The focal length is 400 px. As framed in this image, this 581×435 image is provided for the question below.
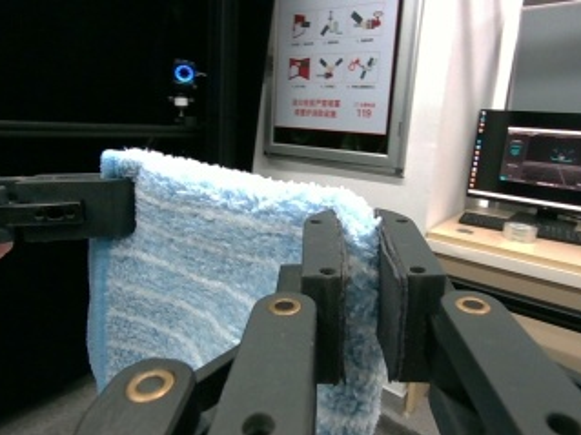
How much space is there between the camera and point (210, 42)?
1.364 m

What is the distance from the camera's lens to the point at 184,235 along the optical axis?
0.539 feet

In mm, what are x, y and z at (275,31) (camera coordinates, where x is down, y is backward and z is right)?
(-726, -1551, -54)

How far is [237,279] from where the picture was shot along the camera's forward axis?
14.7cm

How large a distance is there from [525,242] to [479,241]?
14.6 cm

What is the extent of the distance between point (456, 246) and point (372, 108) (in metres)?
0.542

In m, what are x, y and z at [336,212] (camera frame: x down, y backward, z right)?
(-0.002, -0.121, 0.014)

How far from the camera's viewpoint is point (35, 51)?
1.101 metres

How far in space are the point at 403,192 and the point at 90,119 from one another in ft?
3.325

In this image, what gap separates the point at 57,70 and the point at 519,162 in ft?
5.131

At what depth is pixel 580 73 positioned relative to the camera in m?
1.442

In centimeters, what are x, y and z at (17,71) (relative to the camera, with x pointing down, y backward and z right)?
(-37.9, -108.1, -70.6)

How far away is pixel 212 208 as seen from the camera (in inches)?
5.92

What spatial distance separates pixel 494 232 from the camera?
4.309 feet

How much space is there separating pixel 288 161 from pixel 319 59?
40.8 centimetres

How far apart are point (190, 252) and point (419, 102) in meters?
1.244

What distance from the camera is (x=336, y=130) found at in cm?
144.5

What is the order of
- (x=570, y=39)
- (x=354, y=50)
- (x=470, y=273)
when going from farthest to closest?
(x=570, y=39), (x=354, y=50), (x=470, y=273)

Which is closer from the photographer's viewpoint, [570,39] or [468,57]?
[468,57]

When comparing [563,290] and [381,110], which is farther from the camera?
[381,110]

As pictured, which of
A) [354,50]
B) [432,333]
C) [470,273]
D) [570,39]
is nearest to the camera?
[432,333]

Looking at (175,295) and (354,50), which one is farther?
(354,50)

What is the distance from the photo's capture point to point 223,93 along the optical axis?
1375mm
